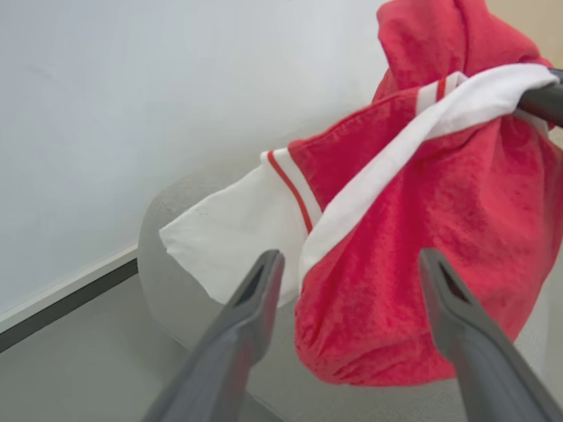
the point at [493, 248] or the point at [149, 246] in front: The point at [493, 248]
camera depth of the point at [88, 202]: 26.5 inches
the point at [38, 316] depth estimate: 26.3 inches
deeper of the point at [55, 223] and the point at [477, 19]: The point at [55, 223]
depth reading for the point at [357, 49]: 47.5 inches
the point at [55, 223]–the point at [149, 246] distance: 10.1 inches
